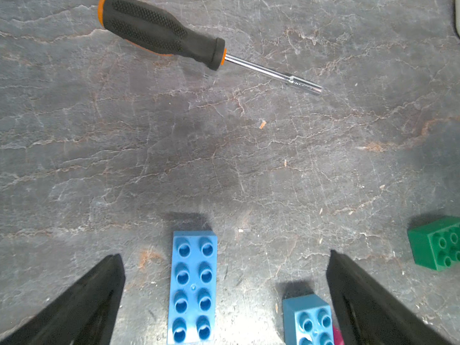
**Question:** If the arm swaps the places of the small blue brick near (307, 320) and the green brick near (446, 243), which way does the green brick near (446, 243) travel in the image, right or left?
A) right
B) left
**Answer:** B

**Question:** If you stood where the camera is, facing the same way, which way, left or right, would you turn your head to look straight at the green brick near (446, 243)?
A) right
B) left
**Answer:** A

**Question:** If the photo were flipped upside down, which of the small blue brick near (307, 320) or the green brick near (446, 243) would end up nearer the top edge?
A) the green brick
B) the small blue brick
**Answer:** B

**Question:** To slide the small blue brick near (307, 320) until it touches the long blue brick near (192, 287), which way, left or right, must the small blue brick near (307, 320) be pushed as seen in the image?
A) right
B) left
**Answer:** B

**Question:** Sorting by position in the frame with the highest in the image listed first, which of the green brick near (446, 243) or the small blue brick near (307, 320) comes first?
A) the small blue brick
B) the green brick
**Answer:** B

